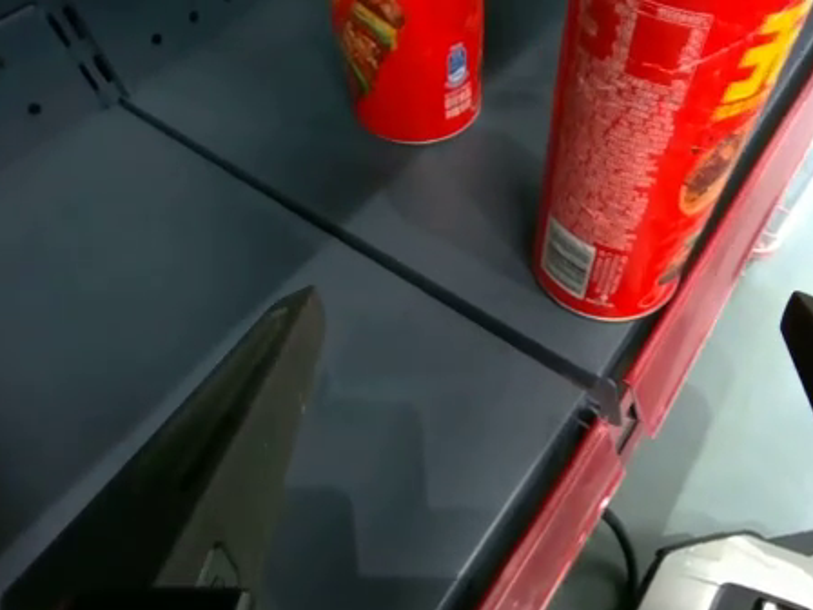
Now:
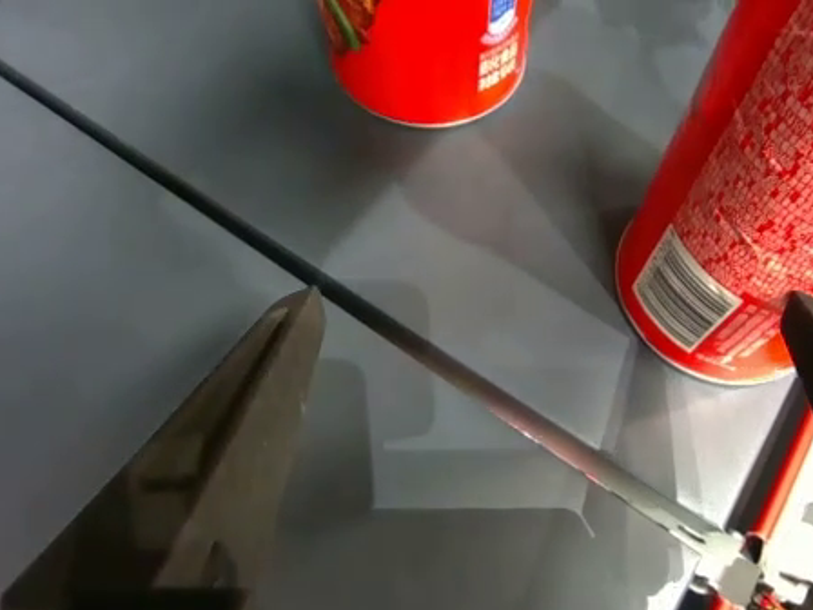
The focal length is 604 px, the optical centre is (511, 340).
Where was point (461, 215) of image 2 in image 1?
[437, 198]
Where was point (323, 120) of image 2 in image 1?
[348, 144]
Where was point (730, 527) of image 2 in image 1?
[606, 376]
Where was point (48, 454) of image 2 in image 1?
[173, 334]
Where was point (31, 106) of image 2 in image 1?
[163, 139]
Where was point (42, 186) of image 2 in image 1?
[169, 184]
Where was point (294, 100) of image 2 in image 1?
[329, 132]
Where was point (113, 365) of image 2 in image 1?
[213, 285]
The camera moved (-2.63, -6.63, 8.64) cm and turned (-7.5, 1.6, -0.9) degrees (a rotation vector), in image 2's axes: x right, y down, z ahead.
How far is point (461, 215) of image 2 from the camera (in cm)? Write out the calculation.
Same point in image 1: (437, 198)
Lens distortion: small
With the camera's turn undone = (437, 198) rotated by (7.5, -1.6, 0.9) degrees = (419, 109)
Disparity in y = 109 - 215 = -106 px
Pixels from centre = 109 - 340 = -231 px
Depth = (focal length * move down - pixels from centre * move ahead) / disparity = (604 * (-6.63) - (-231) * 8.64) / (-106) = (-4004.52 - (-1995.84)) / (-106) = -2008.68 / (-106) = 18.9 cm
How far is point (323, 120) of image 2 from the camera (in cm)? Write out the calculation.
Same point in image 1: (348, 144)
Lens distortion: small
With the camera's turn undone = (348, 144) rotated by (7.5, -1.6, 0.9) degrees = (324, 47)
Disparity in y = 47 - 120 = -73 px
Pixels from centre = 47 - 340 = -293 px
Depth = (focal length * move down - pixels from centre * move ahead) / disparity = (604 * (-6.63) - (-293) * 8.64) / (-73) = (-4004.52 - (-2531.52)) / (-73) = -1473 / (-73) = 20.2 cm
